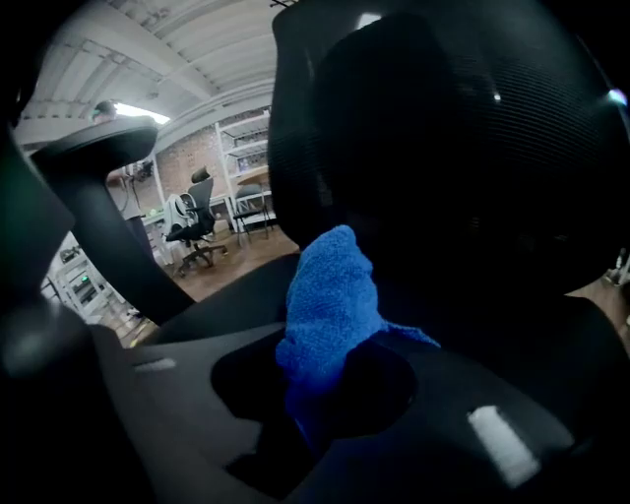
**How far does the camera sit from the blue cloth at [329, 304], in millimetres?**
74 millimetres

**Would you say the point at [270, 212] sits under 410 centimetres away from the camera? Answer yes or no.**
yes

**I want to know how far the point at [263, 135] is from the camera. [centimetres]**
226.2 centimetres

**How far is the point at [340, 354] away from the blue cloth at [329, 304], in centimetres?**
2.6 centimetres

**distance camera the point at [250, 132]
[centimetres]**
222.0 centimetres

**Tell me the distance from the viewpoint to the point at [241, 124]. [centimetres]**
182.6 centimetres

